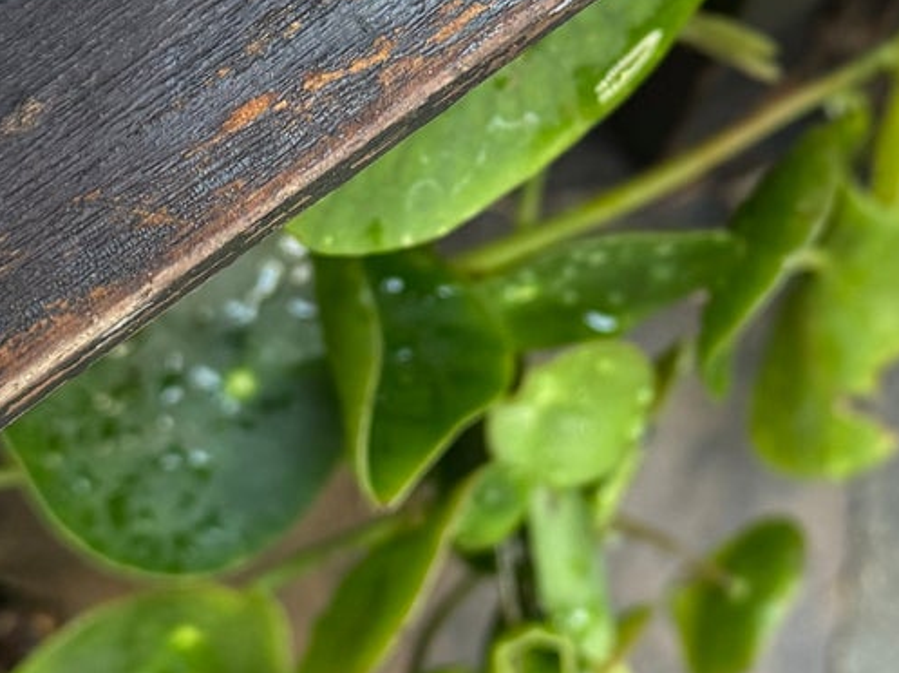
Q: Figure out whether the plant stem at (673, 167) or the green leaf at (538, 94) is nearer the camera. Answer in JSON.
A: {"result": "green leaf"}
Q: What's the 3D distance the plant stem at (673, 167) to the green leaf at (538, 94) (meters)? Answer in JSON.
A: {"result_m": 0.085}
